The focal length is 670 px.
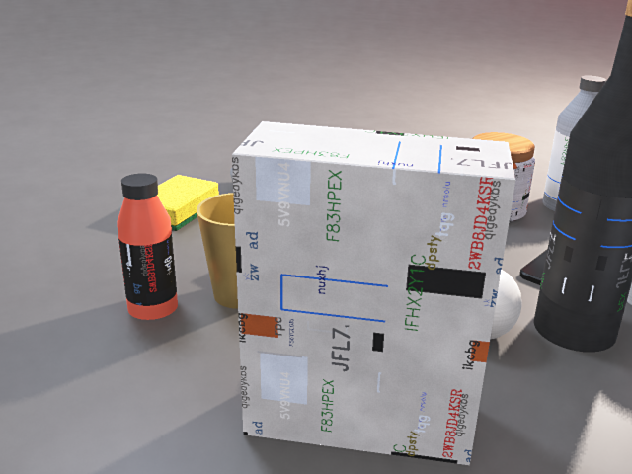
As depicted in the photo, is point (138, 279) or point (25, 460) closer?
point (25, 460)

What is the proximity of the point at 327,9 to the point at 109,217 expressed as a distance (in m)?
1.855

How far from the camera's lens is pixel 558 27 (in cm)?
226.5

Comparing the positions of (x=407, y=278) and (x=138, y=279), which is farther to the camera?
(x=138, y=279)

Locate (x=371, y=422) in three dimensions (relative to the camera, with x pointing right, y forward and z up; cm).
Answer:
(3.9, 46.4, -12.9)

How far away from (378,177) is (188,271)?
14.65 inches

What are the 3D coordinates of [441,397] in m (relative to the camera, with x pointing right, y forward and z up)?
(0.084, 0.443, -0.107)

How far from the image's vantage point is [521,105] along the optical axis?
1.334 m

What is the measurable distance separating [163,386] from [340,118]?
77.0cm

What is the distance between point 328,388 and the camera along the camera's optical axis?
18.02 inches

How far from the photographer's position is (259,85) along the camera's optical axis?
4.653 ft

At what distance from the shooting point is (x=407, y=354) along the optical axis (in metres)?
0.433

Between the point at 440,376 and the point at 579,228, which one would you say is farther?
the point at 579,228

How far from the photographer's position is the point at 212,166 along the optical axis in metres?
0.983

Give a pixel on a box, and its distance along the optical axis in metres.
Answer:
(367, 285), 0.416 metres

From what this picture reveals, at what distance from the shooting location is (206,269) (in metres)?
0.711

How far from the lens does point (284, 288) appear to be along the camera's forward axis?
0.429 metres

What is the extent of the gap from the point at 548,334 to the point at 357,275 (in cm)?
27.1

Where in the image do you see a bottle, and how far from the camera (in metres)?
(146, 249), 0.593 metres
